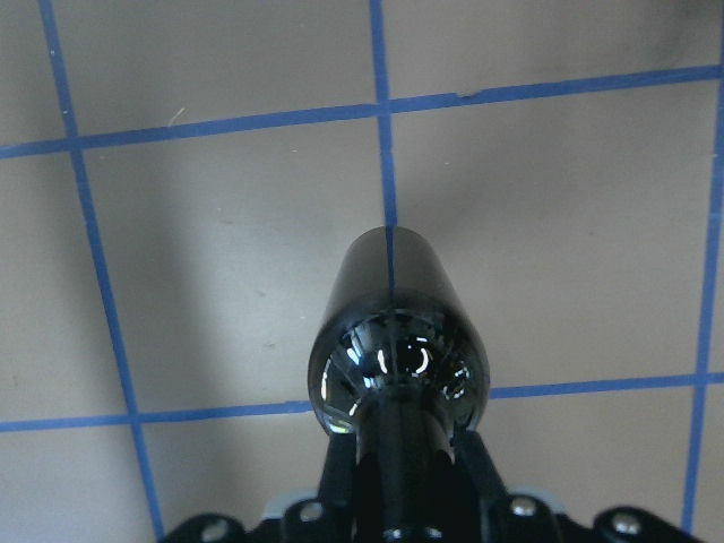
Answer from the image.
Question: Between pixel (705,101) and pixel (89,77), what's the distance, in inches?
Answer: 17.8 in.

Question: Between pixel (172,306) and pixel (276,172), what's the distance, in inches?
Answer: 5.7 in.

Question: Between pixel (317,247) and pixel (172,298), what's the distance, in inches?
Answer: 5.1 in.

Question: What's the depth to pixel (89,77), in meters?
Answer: 0.390 m.

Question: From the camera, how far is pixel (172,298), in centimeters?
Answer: 43.3 cm.

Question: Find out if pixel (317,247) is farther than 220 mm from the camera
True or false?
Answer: True.

